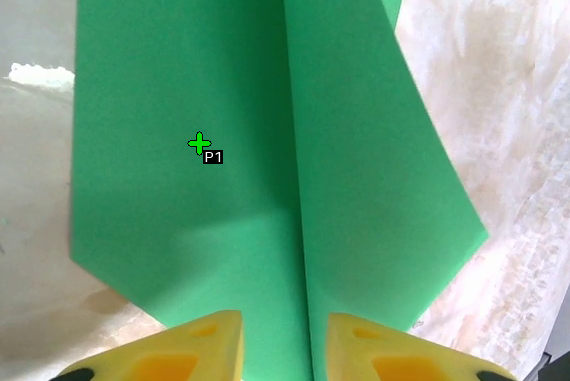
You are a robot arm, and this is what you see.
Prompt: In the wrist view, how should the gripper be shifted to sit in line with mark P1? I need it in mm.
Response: Move the gripper 21 millimeters to the left and 40 millimeters up.

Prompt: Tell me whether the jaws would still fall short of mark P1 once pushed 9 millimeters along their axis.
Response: Yes

